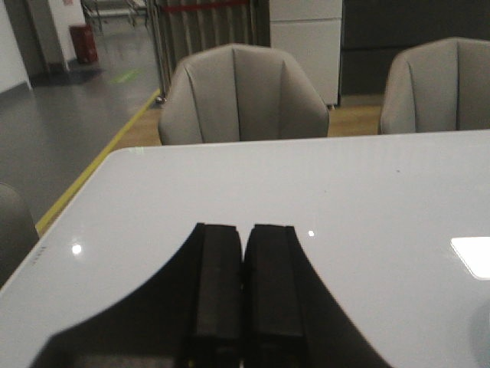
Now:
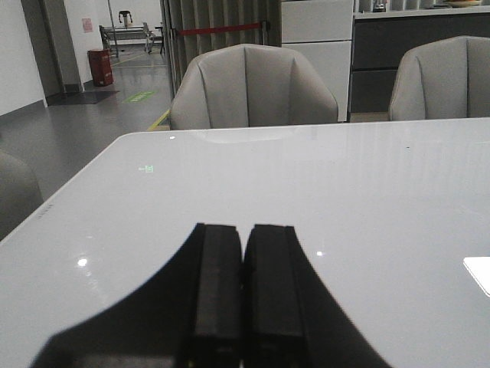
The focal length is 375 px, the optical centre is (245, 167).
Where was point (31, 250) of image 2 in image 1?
[27, 306]
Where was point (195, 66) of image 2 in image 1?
[183, 70]
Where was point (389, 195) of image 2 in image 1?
[378, 233]
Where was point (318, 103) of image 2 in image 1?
[308, 109]
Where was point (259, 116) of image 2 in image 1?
[250, 121]
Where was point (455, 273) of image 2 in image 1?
[441, 333]
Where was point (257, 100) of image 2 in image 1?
[247, 103]
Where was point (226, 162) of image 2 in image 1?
[217, 188]
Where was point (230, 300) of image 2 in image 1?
on the gripper
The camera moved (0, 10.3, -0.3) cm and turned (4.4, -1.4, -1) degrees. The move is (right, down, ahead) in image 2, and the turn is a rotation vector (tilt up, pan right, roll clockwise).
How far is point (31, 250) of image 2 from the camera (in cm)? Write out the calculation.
Same point in image 1: (27, 306)
Lens distortion: small
With the camera's turn undone = (27, 306) rotated by (-4.4, 1.4, 1) degrees = (30, 334)
Parallax in y = 334 - 250 = 84 px
Pixels from centre = 334 - 167 = 167 px
Depth = (focal length * move down - pixels from centre * move ahead) / parallax = (375 * 10.3 - 167 * (-0.3)) / 84 = (3862.5 - (-50.1)) / 84 = 3912.6 / 84 = 46.6 cm
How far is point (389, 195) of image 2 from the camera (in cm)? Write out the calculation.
Same point in image 1: (378, 233)
Lens distortion: small
With the camera's turn undone = (378, 233) rotated by (-4.4, 1.4, 1) degrees = (389, 266)
Parallax in y = 266 - 195 = 71 px
Pixels from centre = 266 - 167 = 99 px
Depth = (focal length * move down - pixels from centre * move ahead) / parallax = (375 * 10.3 - 99 * (-0.3)) / 71 = (3862.5 - (-29.7)) / 71 = 3892.2 / 71 = 54.8 cm
